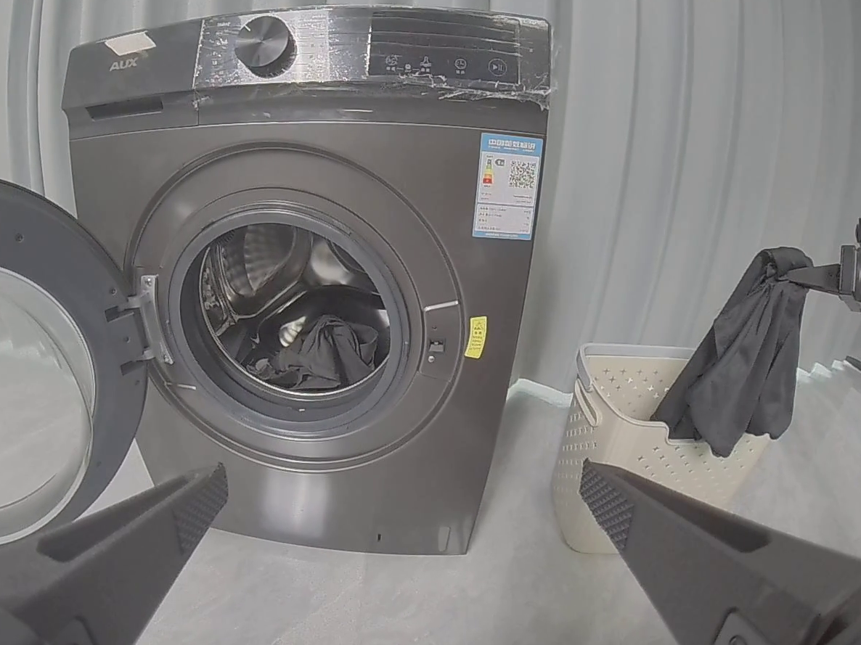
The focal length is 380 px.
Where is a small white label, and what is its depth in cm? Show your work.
Location: (509, 162)
Edges: (502, 238), (512, 136)
Size in the image = √((512 - 502)² + (238 - 136)²) = 102 px
Real size ≈ 11.1 cm
Distance from the camera = focal length · real size / size in the image = 380 · 11.1 / 102 = 41.4 cm
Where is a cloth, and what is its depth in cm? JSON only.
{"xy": [335, 352], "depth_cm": 66.8}
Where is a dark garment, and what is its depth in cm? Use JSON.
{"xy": [737, 383], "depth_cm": 36.0}
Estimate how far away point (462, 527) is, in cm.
58.2
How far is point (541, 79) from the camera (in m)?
0.343
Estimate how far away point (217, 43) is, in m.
0.348
